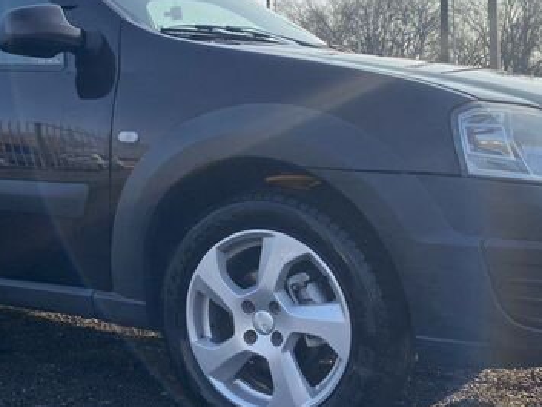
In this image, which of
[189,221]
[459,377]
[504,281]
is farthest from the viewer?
[459,377]

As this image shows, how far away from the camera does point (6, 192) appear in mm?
3083

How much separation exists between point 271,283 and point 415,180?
1.78 feet

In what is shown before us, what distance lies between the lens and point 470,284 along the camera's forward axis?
244 cm

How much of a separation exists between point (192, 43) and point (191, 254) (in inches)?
28.3

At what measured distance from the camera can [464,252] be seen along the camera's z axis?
95.9 inches

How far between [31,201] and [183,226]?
595mm

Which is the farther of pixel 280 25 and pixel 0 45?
pixel 280 25

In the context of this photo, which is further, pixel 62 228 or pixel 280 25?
pixel 280 25

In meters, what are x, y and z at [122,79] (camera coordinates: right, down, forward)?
(-0.52, -0.44, 2.91)

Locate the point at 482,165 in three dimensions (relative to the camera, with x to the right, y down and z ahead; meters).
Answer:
(0.59, -0.11, 2.47)

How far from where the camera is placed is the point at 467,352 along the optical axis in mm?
2472

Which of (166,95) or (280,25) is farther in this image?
(280,25)

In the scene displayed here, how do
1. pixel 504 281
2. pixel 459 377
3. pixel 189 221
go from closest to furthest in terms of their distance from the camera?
pixel 504 281 → pixel 189 221 → pixel 459 377

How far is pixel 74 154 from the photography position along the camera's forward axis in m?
2.96

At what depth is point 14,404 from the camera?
2.99 metres

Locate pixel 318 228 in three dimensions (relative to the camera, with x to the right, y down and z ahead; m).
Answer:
(0.14, 0.07, 2.58)

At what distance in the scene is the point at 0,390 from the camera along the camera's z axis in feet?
10.3

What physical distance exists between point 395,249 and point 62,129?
1.27m

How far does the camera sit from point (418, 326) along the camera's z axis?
2.53 meters

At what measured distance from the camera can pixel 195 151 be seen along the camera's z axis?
108 inches

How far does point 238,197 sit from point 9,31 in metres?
0.96

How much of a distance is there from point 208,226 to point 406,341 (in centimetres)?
71
